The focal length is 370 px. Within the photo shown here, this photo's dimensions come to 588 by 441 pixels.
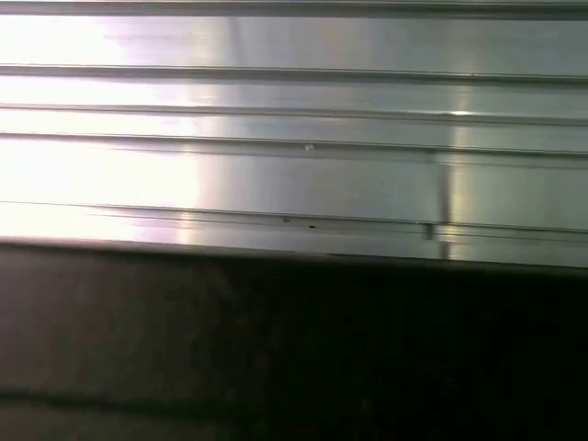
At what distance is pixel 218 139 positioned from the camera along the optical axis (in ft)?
0.66

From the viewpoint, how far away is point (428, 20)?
0.635 ft

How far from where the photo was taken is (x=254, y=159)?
0.20m

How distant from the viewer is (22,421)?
0.533 feet

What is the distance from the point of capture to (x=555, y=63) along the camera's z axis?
189 mm

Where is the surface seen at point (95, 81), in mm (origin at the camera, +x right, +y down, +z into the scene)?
(-113, -81, 205)

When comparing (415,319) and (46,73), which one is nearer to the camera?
(415,319)

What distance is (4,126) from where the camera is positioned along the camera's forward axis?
0.676 feet

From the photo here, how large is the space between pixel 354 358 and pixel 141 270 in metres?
0.10

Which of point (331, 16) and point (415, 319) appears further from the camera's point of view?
point (331, 16)

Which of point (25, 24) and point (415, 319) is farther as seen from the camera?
point (25, 24)

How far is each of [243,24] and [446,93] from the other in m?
0.12

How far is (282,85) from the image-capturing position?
199mm

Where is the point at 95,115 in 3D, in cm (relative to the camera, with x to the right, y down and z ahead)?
(-11.3, -6.2, 20.5)

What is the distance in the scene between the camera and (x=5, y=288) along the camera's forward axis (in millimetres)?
172

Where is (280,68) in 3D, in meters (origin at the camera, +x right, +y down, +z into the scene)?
(-0.007, -0.085, 0.199)

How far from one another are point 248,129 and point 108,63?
0.293 ft

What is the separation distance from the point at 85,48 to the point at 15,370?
17.3 centimetres

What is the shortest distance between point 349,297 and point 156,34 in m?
0.18

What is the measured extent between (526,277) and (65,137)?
24.8cm

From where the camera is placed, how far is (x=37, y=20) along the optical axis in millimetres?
207
